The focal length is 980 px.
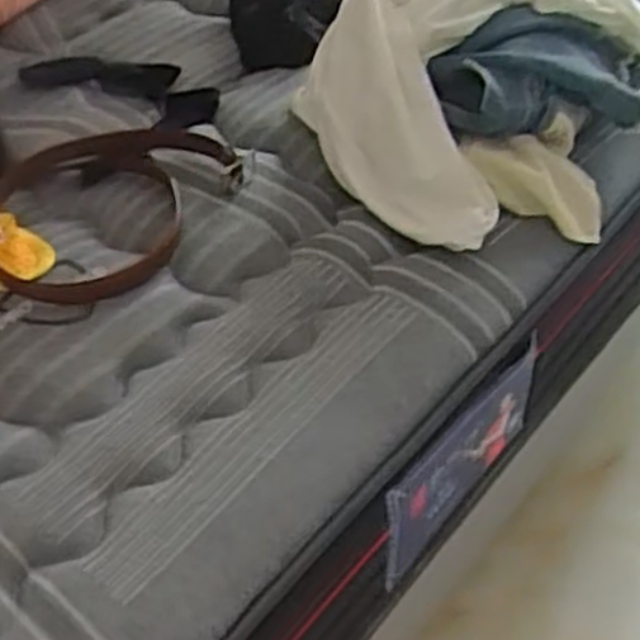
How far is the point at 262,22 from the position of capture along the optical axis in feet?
4.141

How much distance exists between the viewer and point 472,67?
38.65 inches

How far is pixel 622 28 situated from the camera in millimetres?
1087

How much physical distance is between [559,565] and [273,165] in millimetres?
631

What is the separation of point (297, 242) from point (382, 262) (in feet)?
0.326

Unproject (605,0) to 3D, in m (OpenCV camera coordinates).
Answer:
(0.305, -0.342, 1.058)

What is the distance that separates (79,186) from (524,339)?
53.0 cm

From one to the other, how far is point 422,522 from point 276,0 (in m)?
0.696

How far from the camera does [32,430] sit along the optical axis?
2.905 feet

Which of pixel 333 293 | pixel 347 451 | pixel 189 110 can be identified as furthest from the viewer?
pixel 189 110

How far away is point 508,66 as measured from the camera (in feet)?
3.268

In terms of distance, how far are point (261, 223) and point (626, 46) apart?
0.456 m

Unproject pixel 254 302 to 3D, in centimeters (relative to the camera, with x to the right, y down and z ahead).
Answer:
(-6.5, -1.7, 96.7)

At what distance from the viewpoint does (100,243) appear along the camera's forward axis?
3.436 feet

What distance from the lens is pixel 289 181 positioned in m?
1.109

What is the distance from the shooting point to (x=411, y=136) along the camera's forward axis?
0.995 m

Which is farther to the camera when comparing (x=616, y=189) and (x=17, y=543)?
(x=616, y=189)

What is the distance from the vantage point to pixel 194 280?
998 millimetres

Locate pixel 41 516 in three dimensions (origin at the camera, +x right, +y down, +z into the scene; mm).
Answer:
(-231, 163, 805)

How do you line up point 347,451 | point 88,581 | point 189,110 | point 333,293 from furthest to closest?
point 189,110 > point 333,293 > point 347,451 > point 88,581

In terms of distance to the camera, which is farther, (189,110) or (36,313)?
(189,110)

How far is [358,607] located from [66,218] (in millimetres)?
530

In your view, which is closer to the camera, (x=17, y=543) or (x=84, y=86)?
(x=17, y=543)
